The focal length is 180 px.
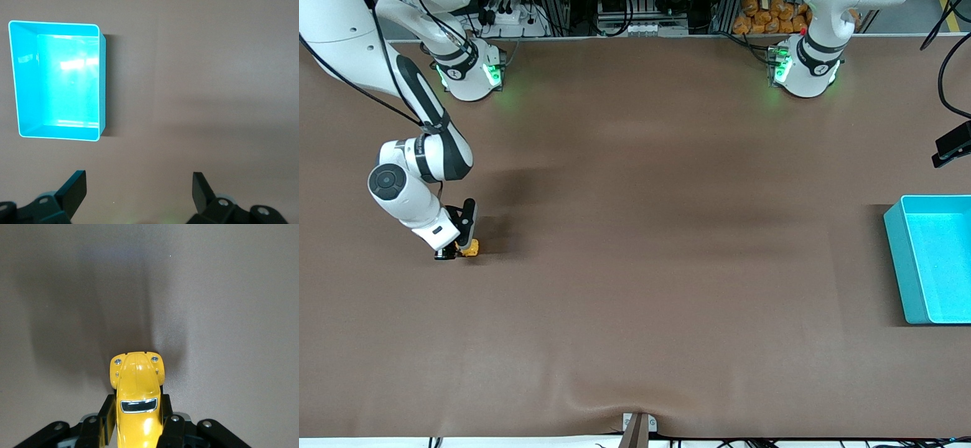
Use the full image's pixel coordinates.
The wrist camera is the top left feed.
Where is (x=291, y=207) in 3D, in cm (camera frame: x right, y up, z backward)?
(52.5, -35.2, -67.4)

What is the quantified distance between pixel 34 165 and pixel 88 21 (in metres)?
0.54

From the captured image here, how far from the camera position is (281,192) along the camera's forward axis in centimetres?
66.2

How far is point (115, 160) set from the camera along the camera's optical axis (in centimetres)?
64.9

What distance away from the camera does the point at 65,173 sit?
26.14 inches

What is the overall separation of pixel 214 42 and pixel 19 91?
0.61m

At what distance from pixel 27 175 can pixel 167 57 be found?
2.170 ft

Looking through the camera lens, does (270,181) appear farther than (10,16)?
Yes

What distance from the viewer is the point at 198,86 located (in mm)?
592

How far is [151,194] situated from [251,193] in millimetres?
373

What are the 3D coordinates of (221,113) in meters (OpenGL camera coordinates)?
(0.236, 0.001, -0.609)

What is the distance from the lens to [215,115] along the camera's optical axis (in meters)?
0.61

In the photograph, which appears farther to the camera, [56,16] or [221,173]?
[221,173]

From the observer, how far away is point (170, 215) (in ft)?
2.27

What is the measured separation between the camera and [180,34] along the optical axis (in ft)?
1.84

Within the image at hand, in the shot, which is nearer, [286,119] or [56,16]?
[56,16]

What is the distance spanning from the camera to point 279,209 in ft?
2.22
